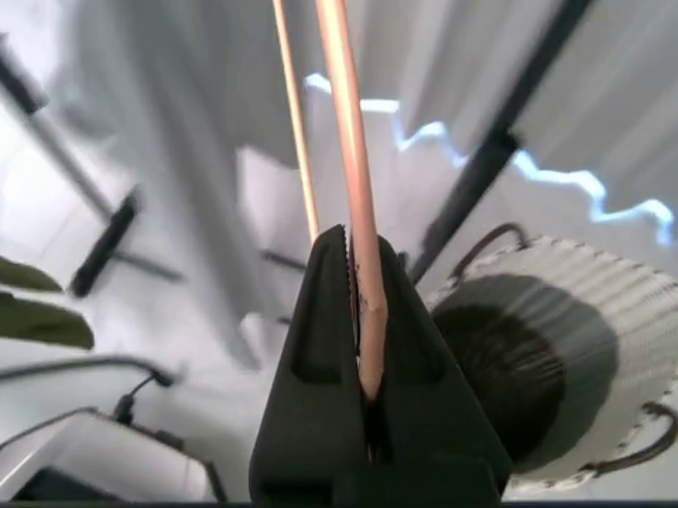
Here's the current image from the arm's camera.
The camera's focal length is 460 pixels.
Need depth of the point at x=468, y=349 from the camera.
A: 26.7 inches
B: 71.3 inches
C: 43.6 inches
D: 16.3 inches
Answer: C
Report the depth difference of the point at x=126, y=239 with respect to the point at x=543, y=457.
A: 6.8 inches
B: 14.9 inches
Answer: B
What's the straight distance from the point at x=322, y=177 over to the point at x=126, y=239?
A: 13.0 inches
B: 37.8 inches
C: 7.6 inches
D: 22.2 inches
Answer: D
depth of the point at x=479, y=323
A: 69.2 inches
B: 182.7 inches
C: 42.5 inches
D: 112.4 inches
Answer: C
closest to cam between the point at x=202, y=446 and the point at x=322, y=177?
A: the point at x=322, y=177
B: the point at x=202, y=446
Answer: B
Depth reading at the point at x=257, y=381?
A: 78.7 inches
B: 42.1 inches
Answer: B
